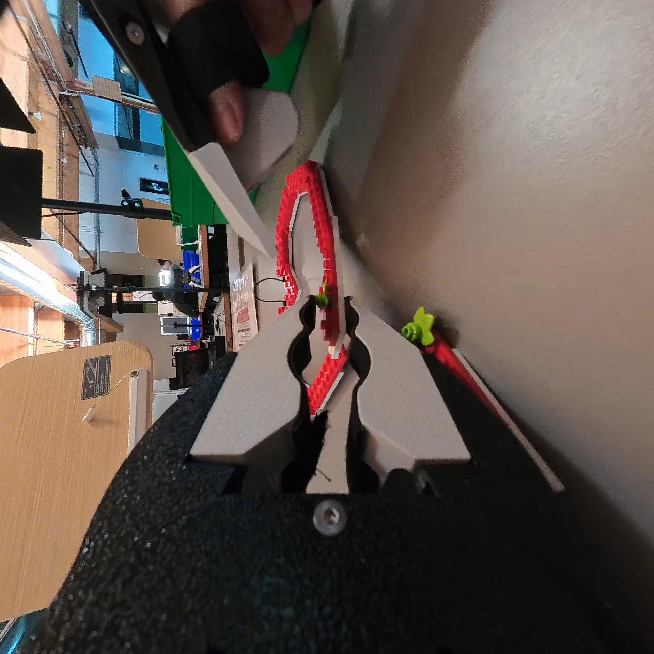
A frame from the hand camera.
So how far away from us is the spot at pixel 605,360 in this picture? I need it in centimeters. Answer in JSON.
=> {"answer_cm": 6.7}
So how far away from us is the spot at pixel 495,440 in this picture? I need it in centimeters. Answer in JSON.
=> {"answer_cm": 6.7}
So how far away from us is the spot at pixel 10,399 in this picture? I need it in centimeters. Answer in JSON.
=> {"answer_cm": 42.3}
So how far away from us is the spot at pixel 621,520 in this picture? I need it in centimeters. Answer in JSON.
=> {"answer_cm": 6.5}
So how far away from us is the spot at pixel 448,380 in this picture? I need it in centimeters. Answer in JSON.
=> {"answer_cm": 8.4}
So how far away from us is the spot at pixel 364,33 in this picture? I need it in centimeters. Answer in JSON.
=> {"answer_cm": 14.6}
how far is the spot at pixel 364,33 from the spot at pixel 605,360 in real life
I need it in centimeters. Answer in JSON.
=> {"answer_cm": 18.9}
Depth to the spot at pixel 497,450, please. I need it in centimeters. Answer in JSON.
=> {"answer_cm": 6.5}
